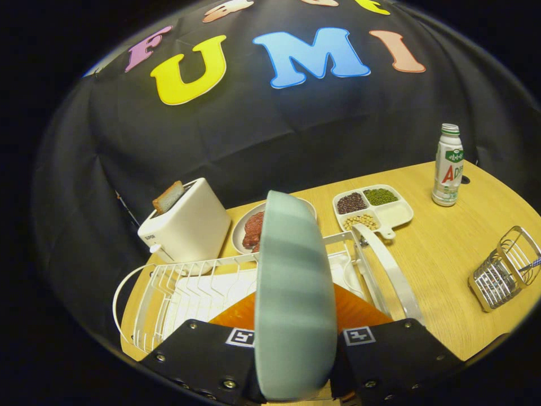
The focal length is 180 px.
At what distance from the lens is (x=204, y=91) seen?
478 millimetres

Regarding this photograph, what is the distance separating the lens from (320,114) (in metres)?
0.504

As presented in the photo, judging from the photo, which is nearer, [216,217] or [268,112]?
[216,217]

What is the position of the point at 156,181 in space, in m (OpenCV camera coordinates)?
(-0.463, -0.100, 0.635)

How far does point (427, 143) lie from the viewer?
49.1 centimetres

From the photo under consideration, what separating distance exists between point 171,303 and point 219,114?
605mm

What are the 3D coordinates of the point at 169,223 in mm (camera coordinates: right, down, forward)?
(-179, 38, 287)

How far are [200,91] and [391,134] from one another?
682mm

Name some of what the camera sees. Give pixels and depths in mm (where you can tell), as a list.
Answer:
- white wire dish rack (185, 287)
- white drink bottle (448, 166): 209 mm
- wire basket (501, 268)
- white toaster (185, 225): 317 mm
- pale green plate (292, 293)
- orange mat (354, 310)

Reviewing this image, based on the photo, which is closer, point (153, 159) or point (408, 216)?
point (408, 216)

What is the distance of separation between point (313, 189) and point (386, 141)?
1.142ft

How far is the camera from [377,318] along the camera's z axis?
67mm

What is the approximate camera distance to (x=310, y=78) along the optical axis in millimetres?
445

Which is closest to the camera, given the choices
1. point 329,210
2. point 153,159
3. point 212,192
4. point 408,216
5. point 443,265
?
point 443,265

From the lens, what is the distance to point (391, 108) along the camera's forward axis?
457mm

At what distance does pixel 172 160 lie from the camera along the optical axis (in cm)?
59.7

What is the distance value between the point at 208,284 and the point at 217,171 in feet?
1.405

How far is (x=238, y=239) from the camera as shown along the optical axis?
1.267ft
